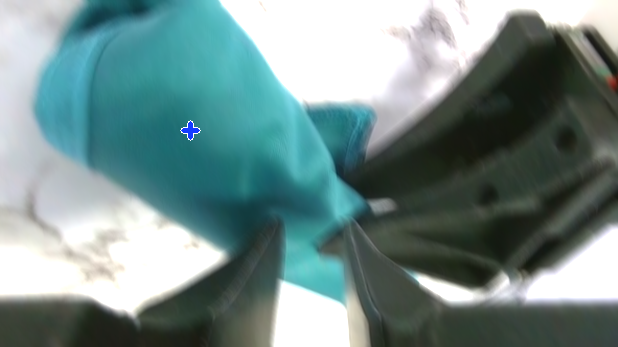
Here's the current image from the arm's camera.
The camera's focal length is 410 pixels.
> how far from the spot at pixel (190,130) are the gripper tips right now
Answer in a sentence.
From the fingertips, the distance to the spot at pixel (190,130) comes to 0.056 m.
